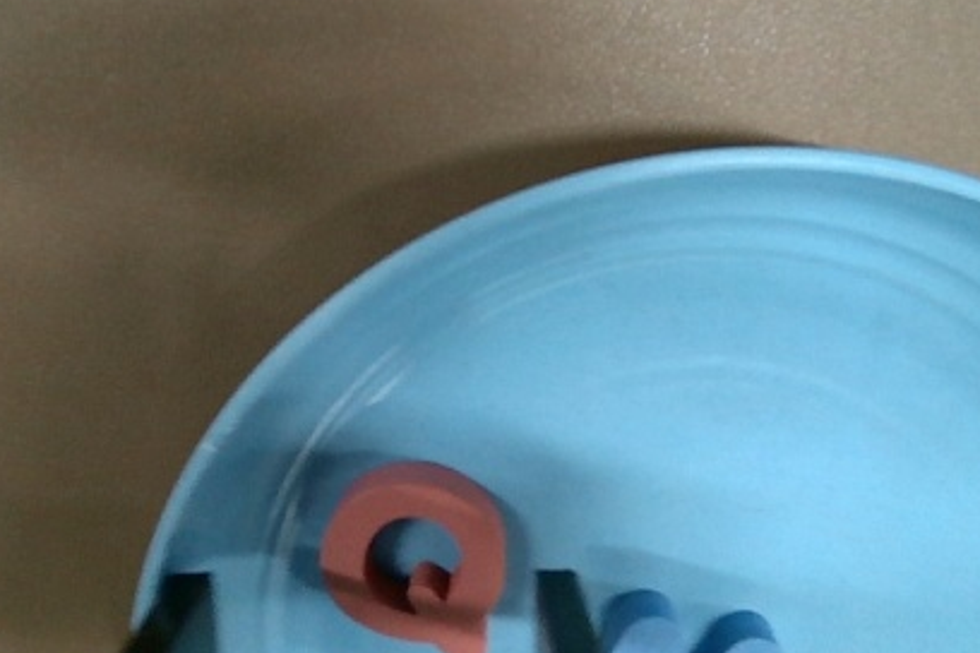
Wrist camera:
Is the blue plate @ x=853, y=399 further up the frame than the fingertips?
Yes.
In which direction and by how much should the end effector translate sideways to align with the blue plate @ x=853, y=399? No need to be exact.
8 cm right.
